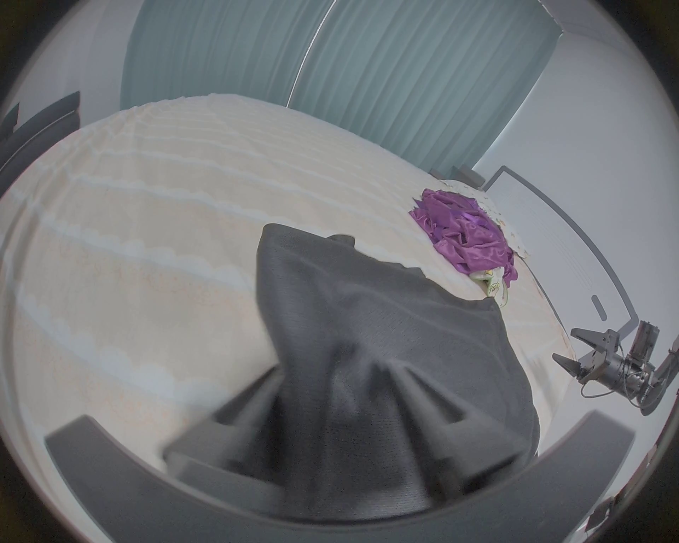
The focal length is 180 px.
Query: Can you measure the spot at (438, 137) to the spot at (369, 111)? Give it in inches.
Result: Around 25.3 inches
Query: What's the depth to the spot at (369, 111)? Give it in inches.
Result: Around 42.5 inches
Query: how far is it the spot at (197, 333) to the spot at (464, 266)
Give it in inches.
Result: Around 14.6 inches
